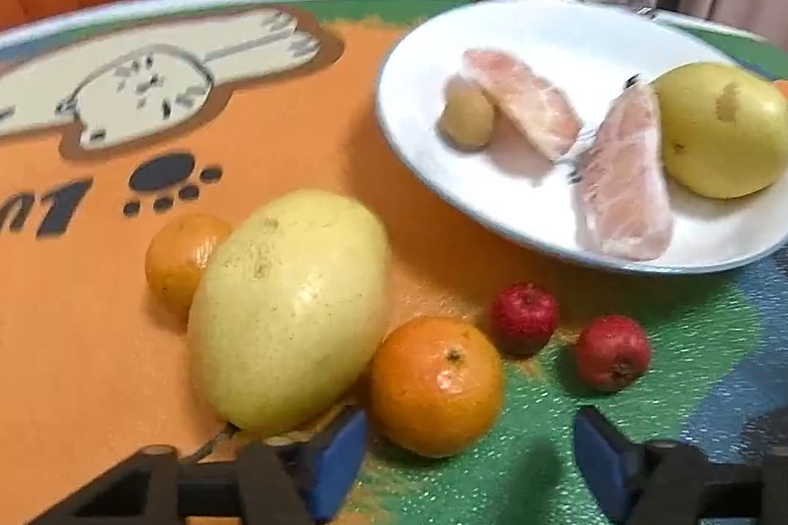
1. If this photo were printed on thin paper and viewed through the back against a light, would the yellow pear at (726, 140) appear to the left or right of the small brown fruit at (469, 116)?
left
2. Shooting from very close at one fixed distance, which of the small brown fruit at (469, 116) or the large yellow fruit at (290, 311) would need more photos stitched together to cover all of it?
the large yellow fruit
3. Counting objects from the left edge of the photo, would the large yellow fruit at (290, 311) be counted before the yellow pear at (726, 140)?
yes
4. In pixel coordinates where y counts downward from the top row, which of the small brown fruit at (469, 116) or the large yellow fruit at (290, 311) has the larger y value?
the large yellow fruit
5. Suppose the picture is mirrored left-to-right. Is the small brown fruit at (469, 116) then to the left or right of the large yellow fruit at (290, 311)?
left
